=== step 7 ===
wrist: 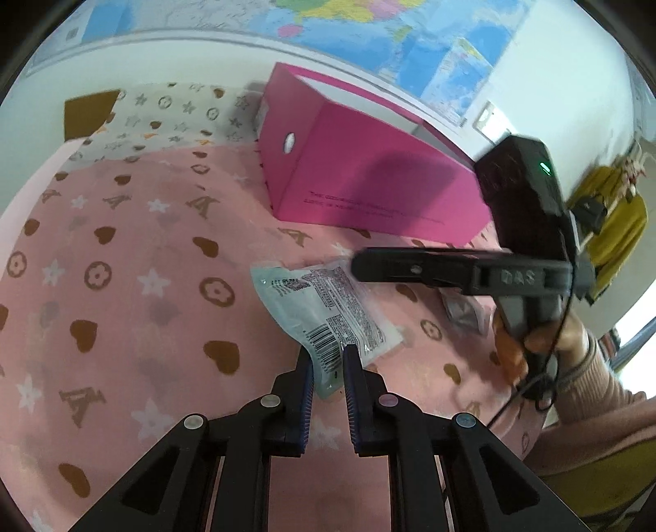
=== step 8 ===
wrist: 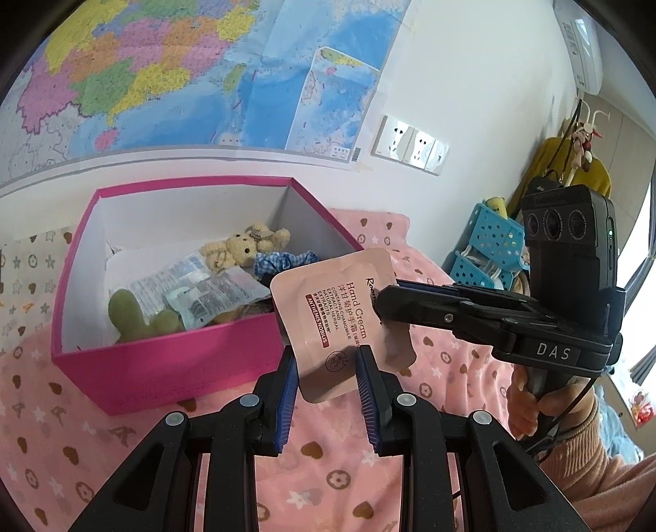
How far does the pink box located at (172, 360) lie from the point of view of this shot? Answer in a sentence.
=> The pink box located at (172, 360) is at a depth of 136 mm.
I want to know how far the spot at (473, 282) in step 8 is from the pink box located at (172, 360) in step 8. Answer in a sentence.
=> The actual distance between the spot at (473, 282) in step 8 and the pink box located at (172, 360) in step 8 is close to 939 mm.
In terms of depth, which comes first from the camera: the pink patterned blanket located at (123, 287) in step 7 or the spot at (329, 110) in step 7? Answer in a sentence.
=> Between the pink patterned blanket located at (123, 287) in step 7 and the spot at (329, 110) in step 7, the lens is nearest to the pink patterned blanket located at (123, 287) in step 7.
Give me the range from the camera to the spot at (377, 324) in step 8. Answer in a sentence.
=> The depth of the spot at (377, 324) in step 8 is 129 mm.
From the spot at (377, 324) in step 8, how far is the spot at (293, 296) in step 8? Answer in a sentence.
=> Going straight from the spot at (377, 324) in step 8 to the spot at (293, 296) in step 8 covers 46 mm.
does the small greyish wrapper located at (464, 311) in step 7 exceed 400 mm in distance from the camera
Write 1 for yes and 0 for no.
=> 0
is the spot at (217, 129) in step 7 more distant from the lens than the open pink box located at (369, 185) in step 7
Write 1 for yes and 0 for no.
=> 1
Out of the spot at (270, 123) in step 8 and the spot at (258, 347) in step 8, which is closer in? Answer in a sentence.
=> From the camera's viewpoint, the closer of the spot at (270, 123) in step 8 and the spot at (258, 347) in step 8 is the spot at (258, 347) in step 8.
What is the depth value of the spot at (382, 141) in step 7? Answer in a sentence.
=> In camera coordinates, the spot at (382, 141) in step 7 has a depth of 156 mm.
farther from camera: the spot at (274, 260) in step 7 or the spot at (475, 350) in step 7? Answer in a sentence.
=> Of the spot at (274, 260) in step 7 and the spot at (475, 350) in step 7, the one farther from the camera is the spot at (475, 350) in step 7.
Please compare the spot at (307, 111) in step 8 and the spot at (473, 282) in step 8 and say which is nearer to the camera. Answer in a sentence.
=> Between the spot at (307, 111) in step 8 and the spot at (473, 282) in step 8, the lens is nearest to the spot at (307, 111) in step 8.
